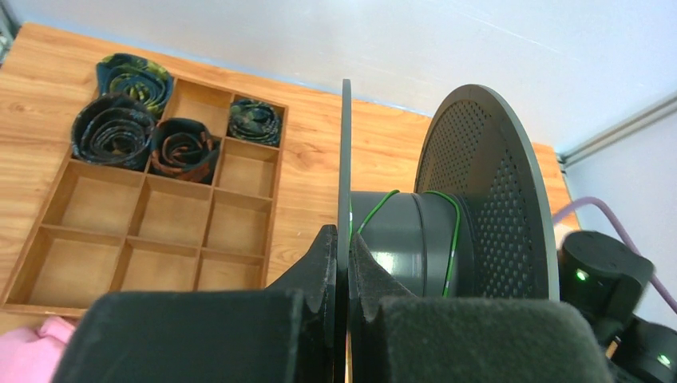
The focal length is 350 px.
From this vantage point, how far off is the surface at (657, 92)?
Estimated at 719 mm.
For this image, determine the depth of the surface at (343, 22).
That's 542 mm.
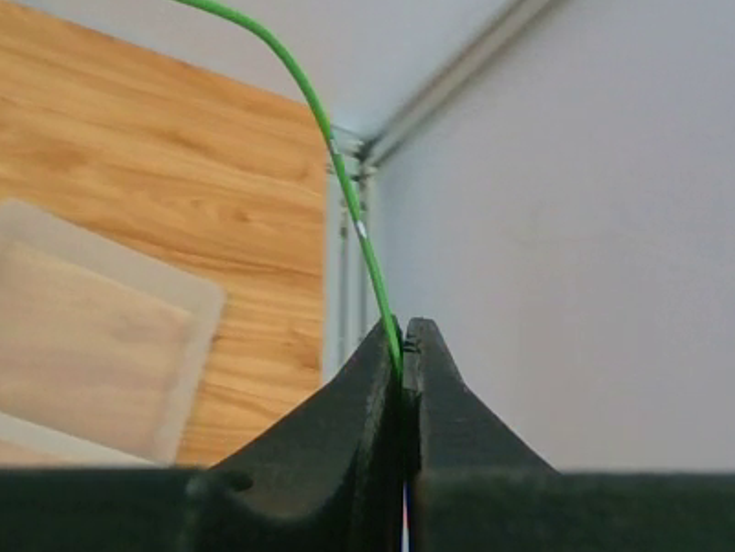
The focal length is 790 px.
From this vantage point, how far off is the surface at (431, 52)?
Estimated at 758 mm.
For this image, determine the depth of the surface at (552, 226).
That's 612 mm.
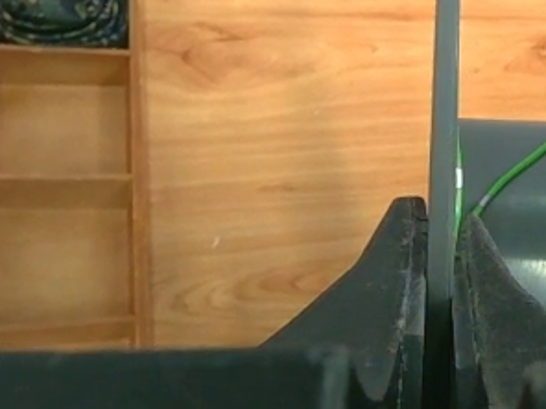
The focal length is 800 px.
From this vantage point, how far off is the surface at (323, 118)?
Estimated at 595 mm.
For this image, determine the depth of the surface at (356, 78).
That's 614 mm.
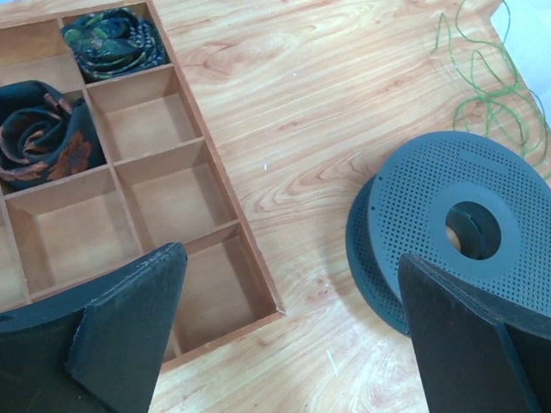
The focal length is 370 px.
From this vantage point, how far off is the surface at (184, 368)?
Estimated at 317 mm.
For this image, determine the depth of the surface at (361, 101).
That's 433 mm.
